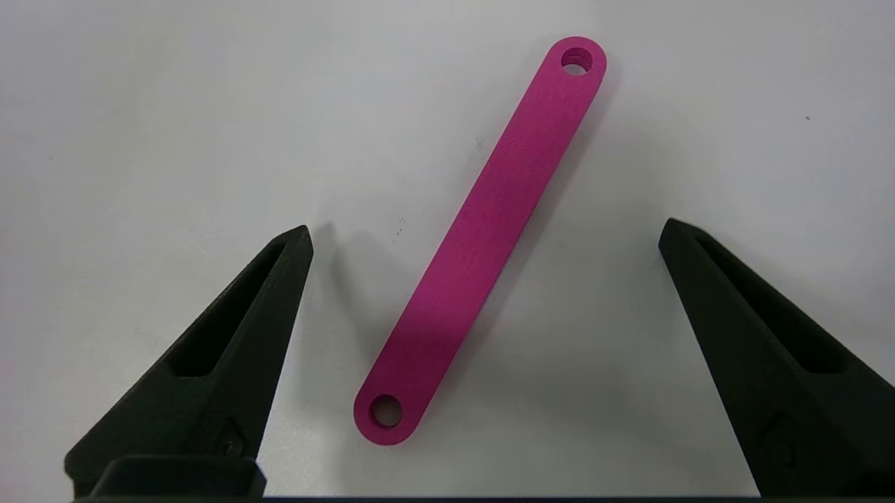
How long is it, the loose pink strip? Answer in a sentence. In real life, the loose pink strip is about 12.9 cm long.
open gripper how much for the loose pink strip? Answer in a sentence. For the loose pink strip, the width is 1.8 cm.
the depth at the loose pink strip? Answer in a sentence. The loose pink strip appears at a camera distance of 12.6 cm.
